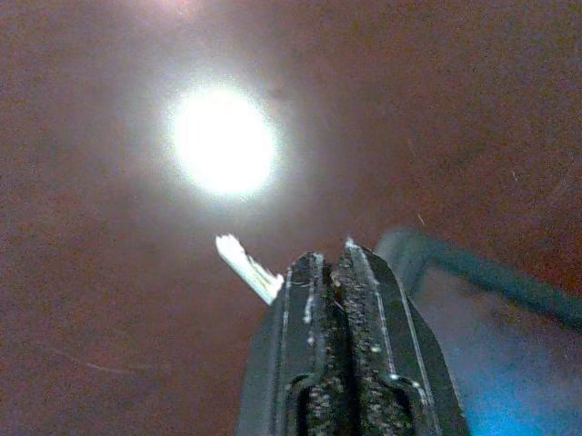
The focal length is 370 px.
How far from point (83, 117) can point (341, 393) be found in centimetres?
16.2

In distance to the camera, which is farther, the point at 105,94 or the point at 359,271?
the point at 105,94

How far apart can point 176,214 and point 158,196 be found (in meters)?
0.01

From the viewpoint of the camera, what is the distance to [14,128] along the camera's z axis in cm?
16.3

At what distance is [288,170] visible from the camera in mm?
158

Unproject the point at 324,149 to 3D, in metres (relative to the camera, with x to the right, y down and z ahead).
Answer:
(0.013, -0.029, 0.159)

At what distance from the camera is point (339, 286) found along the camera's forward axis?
8.5cm

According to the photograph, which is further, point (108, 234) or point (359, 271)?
point (108, 234)

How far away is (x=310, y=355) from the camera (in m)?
0.07

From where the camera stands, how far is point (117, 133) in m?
0.16

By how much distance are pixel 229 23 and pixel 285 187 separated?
8.2 centimetres

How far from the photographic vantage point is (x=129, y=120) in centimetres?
16.4

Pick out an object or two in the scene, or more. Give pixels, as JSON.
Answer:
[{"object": "key", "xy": [247, 267]}]

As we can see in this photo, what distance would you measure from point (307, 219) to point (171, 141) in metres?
0.07

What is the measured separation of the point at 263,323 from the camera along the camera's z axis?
0.256 ft

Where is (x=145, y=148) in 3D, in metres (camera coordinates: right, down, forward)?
(-0.065, -0.030, 0.162)

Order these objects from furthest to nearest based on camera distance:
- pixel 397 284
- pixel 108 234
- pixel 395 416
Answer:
pixel 108 234, pixel 397 284, pixel 395 416

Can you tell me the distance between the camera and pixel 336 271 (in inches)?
3.55
